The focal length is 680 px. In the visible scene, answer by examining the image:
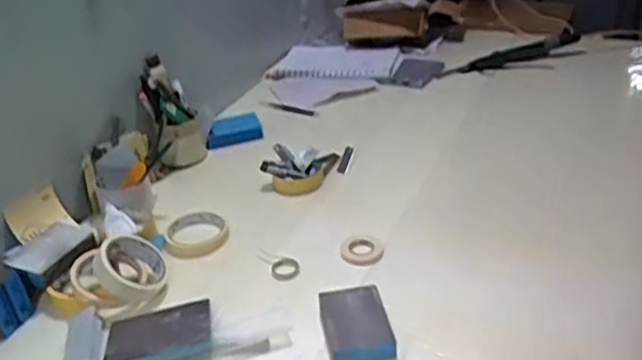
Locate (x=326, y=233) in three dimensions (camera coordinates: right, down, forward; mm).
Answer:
(7, 71, 913)

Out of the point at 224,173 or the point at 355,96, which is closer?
the point at 224,173

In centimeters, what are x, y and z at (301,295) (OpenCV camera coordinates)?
(-2.4, 13.9, 82.3)

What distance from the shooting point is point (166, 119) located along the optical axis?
1105 mm

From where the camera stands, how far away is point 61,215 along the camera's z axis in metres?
0.96

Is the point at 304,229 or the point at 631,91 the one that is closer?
the point at 304,229

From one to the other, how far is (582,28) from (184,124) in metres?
0.65

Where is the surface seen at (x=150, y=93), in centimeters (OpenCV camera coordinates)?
(-27.2, -13.9, 109.5)

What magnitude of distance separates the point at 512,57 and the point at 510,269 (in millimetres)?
346

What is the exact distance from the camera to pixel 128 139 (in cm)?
107.4

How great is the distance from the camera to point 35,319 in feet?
2.79

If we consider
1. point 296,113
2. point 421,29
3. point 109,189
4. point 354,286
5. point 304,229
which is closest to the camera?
point 354,286

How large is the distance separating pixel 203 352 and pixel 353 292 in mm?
182

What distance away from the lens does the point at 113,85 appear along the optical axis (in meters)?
1.09

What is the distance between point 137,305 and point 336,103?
528mm

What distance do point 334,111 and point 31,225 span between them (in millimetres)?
543

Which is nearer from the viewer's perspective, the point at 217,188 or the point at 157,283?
the point at 157,283

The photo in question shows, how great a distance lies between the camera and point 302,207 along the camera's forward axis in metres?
0.97

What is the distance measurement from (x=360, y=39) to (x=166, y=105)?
496mm

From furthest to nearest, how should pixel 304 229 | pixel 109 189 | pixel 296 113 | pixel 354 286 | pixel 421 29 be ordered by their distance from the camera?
pixel 421 29
pixel 296 113
pixel 109 189
pixel 304 229
pixel 354 286

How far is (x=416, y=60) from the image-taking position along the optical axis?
4.173ft

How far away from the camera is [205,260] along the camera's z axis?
899 mm

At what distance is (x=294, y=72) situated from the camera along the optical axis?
1351 millimetres
